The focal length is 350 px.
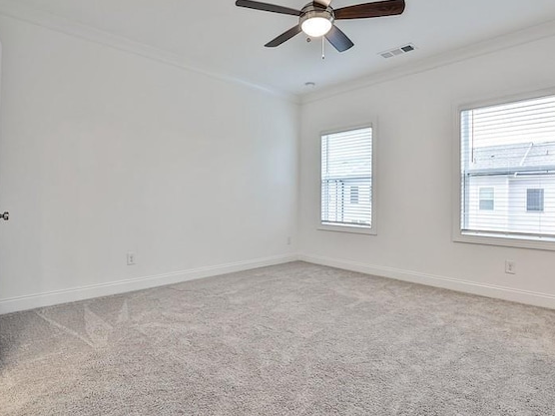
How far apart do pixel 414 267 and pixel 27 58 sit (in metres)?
4.50

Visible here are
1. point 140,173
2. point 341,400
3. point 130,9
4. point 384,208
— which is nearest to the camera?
point 341,400

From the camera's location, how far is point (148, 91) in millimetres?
3763

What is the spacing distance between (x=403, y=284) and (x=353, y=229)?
1.02 metres

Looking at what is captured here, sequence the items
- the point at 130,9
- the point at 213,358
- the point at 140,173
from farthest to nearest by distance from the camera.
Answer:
the point at 140,173, the point at 130,9, the point at 213,358

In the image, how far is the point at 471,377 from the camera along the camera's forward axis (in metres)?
1.97

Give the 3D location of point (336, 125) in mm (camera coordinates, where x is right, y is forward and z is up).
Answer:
(854, 4991, 1194)

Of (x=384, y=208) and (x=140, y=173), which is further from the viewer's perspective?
(x=384, y=208)

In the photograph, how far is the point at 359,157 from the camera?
478 cm

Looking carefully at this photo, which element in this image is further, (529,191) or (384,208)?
(384,208)

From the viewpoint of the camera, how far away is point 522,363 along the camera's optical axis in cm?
214

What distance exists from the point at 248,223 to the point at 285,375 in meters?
2.99

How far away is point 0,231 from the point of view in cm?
289

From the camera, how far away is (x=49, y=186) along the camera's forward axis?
3.14 meters

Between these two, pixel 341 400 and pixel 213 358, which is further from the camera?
pixel 213 358

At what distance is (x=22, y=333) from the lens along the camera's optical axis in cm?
248

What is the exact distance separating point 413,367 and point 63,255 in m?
3.09

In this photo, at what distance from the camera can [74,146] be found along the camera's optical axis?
3282mm

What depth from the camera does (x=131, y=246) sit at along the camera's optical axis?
369 centimetres

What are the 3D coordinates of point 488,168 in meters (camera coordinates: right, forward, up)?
(2.20, 3.63, 0.42)

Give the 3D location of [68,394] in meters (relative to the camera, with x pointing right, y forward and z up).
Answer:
(-1.06, 1.74, -0.95)

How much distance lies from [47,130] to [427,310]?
3.81m

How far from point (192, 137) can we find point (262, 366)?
293 cm
